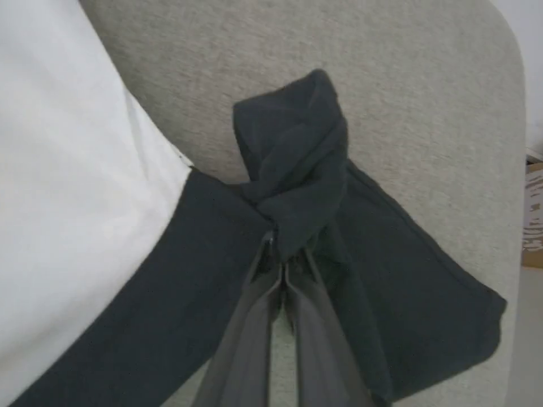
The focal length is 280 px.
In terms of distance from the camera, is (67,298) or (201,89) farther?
(201,89)

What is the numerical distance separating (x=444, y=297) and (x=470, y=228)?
6.2cm

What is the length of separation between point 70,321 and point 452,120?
277 millimetres

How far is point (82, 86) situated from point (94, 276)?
87 mm

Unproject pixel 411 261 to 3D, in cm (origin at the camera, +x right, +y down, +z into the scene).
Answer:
(9.2, 3.8, 18.1)

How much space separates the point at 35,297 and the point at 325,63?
0.195 meters

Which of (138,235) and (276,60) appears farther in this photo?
(276,60)

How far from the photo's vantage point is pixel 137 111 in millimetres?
132

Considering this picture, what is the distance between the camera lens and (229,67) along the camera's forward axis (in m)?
0.155

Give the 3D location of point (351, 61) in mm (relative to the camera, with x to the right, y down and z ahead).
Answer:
(53, -95, 185)

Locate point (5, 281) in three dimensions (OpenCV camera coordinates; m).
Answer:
(-0.110, 0.032, 0.116)

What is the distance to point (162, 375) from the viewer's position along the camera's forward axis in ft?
0.427

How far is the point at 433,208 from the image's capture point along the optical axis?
197 mm

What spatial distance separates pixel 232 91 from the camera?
15.4cm

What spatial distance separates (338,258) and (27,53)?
180mm

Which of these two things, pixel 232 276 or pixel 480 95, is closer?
pixel 232 276

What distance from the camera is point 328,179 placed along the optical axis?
12.6 cm

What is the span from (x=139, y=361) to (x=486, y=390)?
0.843 feet

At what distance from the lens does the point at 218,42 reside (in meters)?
0.155

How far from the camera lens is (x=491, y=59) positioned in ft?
0.837

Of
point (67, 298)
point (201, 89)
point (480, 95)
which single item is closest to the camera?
point (67, 298)

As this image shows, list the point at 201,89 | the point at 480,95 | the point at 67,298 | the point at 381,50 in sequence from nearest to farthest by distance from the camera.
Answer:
the point at 67,298 < the point at 201,89 < the point at 381,50 < the point at 480,95

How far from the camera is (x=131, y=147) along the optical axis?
5.25 inches
